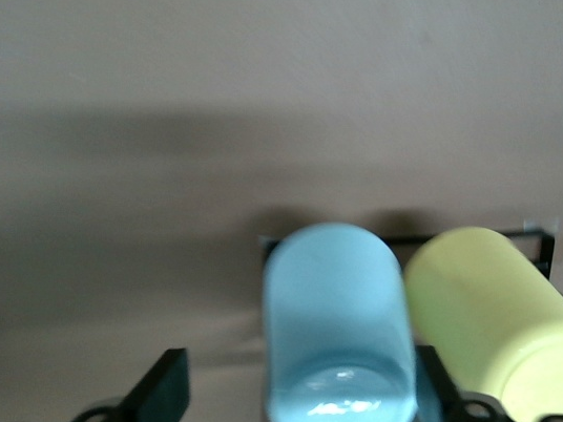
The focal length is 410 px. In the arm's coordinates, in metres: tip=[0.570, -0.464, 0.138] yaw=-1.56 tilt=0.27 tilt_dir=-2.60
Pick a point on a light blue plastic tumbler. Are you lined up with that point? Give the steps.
Light blue plastic tumbler: at (337, 340)
Going straight down, the gripper lands at: (303, 356)
Error right in the picture ≈ 0.013 m
Error up in the picture ≈ 0.009 m
Picture right, in the arm's axes = (cos(yaw), sin(yaw)) = (cos(-1.56), sin(-1.56)) = (0.011, -1.000)
Picture up, in the arm's axes = (-sin(yaw), cos(yaw)) = (1.000, 0.011)
Move = error right · picture right + error up · picture up = 0.013 · (0.011, -1.000) + 0.009 · (1.000, 0.011) = (0.009, -0.013) m
New position = tip + move = (0.570, -0.464) + (0.009, -0.013) = (0.579, -0.477) m
Length of the move = √(0.009² + (-0.013)²) = 0.016 m
Lined up (within 0.02 m)? 0.016 < 0.02, so yes
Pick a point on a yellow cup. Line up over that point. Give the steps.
Yellow cup: at (505, 332)
Going straight down, the gripper lands at: (303, 356)
Error right in the picture ≈ 0.084 m
Error up in the picture ≈ 0.004 m
Picture right, in the arm's axes = (cos(yaw), sin(yaw)) = (cos(-1.56), sin(-1.56)) = (0.011, -1.000)
Picture up, in the arm's axes = (-sin(yaw), cos(yaw)) = (1.000, 0.011)
Move = error right · picture right + error up · picture up = 0.084 · (0.011, -1.000) + 0.004 · (1.000, 0.011) = (0.005, -0.084) m
New position = tip + move = (0.570, -0.464) + (0.005, -0.084) = (0.575, -0.548) m
Length of the move = √(0.005² + (-0.084)²) = 0.084 m
Lined up before moving (within 0.02 m)? 0.084 ≥ 0.02, so no
